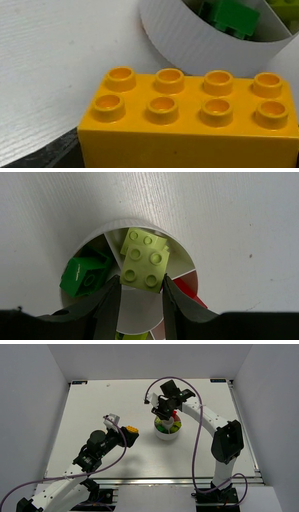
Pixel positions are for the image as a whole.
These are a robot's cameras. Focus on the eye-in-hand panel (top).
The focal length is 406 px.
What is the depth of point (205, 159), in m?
0.117
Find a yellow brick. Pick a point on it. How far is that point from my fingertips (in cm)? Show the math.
Where the fingertips would meet: at (192, 131), depth ~ 14.9 cm
Yellow brick: at (191, 129), depth ~ 11.5 cm
Ahead = object depth - fingertip depth = 11.5 - 14.9 = -3.4 cm
Right of the fingertips ~ 0.1 cm
Down from the fingertips ~ -0.5 cm
Total distance = sqrt(ahead**2 + right**2 + down**2) = sqrt((-3.4)**2 + 0.1**2 + (-0.5)**2) = 3.4 cm
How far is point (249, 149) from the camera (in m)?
0.115
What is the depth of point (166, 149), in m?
0.116
